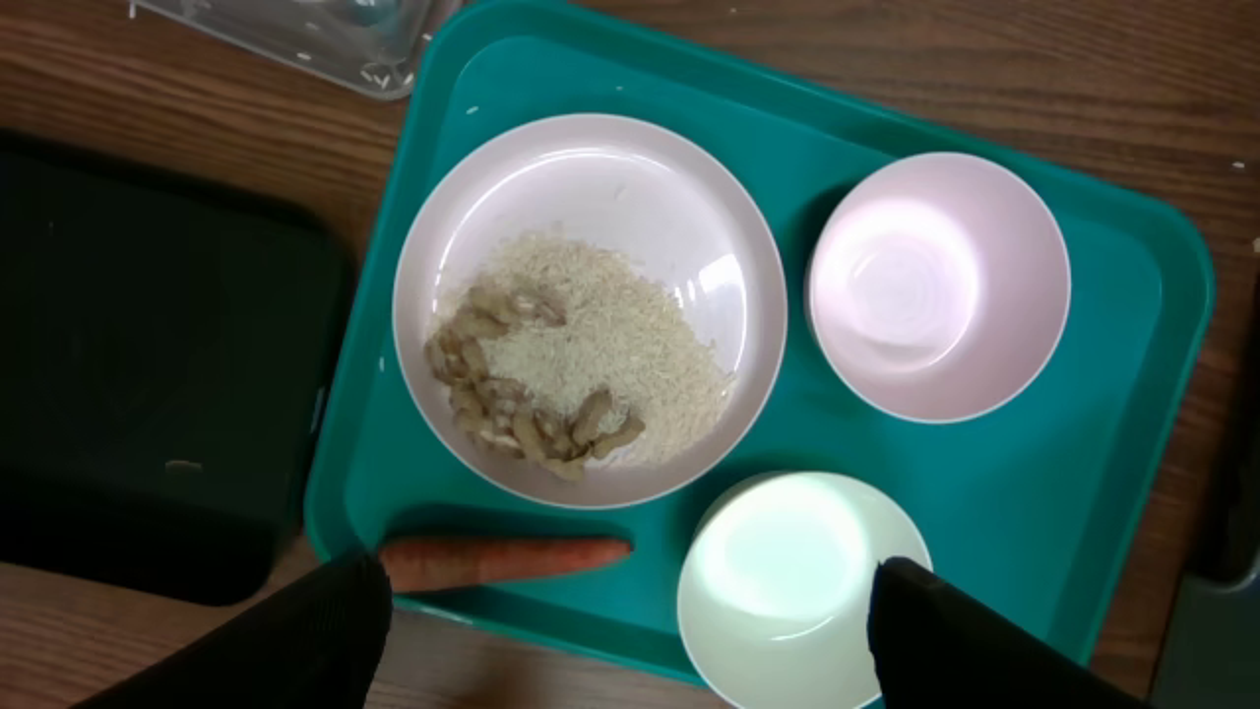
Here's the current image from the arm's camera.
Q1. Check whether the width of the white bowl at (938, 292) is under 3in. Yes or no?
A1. No.

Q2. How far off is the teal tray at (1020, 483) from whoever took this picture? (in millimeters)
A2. About 339mm.

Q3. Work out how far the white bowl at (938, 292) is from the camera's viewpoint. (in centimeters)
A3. Roughly 32.4cm.

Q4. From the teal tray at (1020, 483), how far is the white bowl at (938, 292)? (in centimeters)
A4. It's about 11.4cm.

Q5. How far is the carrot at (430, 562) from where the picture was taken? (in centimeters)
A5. Roughly 30.0cm.

